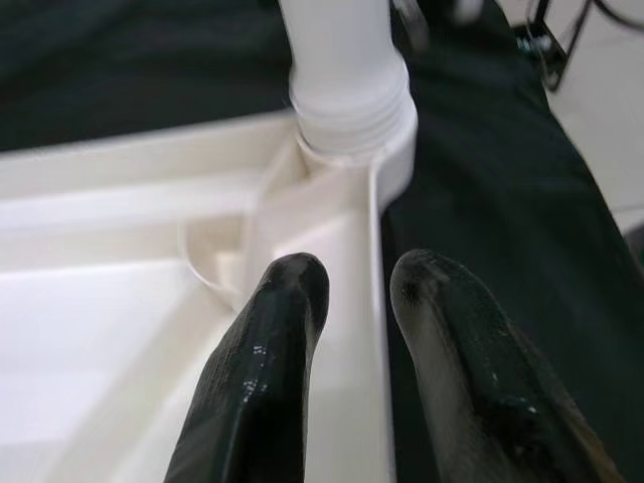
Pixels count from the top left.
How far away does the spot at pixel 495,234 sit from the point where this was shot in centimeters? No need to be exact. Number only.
19

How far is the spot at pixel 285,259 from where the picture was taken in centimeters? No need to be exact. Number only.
9

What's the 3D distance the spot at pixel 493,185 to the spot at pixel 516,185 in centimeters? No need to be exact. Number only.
1

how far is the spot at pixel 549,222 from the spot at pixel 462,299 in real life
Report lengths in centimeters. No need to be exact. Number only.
14

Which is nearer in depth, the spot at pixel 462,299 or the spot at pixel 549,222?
spot at pixel 462,299

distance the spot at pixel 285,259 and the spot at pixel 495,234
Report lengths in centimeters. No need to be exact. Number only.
14

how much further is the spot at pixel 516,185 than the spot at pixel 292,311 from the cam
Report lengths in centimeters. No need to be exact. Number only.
13

